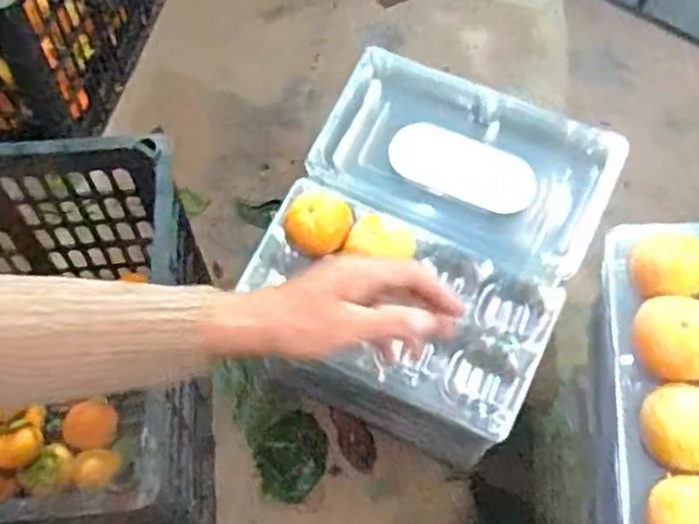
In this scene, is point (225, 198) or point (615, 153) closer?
point (615, 153)

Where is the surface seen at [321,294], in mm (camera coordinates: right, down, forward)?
(-17, 19, 424)

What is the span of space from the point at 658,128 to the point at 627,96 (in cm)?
7.1

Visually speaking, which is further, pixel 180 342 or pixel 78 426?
pixel 78 426

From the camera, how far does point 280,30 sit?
122.3cm

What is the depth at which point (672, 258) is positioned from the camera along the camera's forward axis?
1.728ft

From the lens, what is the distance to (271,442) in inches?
31.59

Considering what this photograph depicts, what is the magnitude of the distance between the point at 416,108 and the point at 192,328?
1.226 ft

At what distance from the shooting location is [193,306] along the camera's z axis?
418mm

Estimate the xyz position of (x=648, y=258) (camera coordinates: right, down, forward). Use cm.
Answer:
(22.8, -0.3, 53.9)

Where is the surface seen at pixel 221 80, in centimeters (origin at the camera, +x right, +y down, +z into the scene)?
(-21.5, -30.5, 118.5)

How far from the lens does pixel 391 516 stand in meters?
0.777

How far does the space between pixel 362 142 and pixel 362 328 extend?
30.7 cm

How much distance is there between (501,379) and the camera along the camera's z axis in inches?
23.68

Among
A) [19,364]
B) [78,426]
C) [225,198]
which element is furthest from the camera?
[225,198]

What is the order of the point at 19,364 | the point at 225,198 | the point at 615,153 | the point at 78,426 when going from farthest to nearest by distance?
the point at 225,198, the point at 78,426, the point at 615,153, the point at 19,364

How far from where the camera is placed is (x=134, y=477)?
20.63 inches

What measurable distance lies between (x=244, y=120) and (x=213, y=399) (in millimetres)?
488

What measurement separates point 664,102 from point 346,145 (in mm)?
666

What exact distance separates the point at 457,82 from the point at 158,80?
599 mm

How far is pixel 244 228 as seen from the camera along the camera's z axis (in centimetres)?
101.1

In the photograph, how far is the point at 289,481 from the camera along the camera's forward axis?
788 millimetres

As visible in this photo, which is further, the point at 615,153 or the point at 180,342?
the point at 615,153
